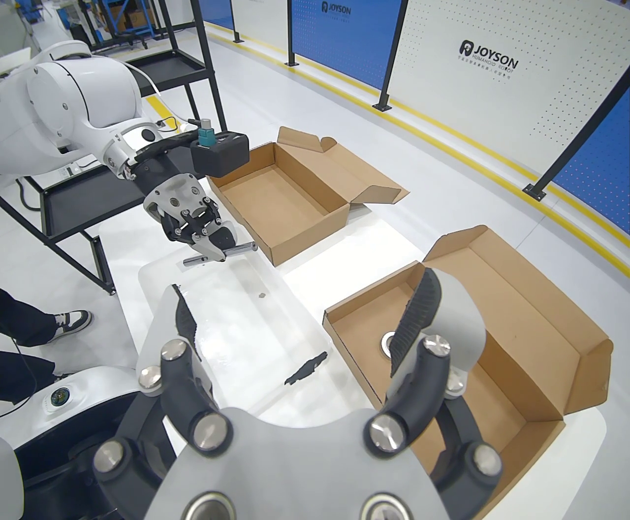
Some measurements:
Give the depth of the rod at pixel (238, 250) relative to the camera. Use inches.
Roughly 14 inches.

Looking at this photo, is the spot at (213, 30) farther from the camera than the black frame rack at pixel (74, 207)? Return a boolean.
True

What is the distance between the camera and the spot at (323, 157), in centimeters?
Roughly 74 centimeters.

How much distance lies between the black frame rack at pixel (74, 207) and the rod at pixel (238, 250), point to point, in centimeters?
Roughly 93 centimeters.

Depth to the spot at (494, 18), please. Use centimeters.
Roughly 120 centimeters.

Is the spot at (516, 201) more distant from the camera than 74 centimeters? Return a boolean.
True

